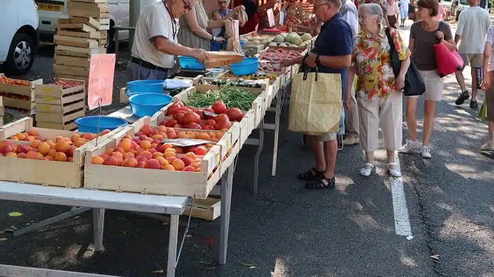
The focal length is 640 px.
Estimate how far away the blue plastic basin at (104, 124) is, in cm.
465.2
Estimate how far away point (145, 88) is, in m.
5.762
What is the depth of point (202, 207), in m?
5.469
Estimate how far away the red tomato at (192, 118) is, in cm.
481.2
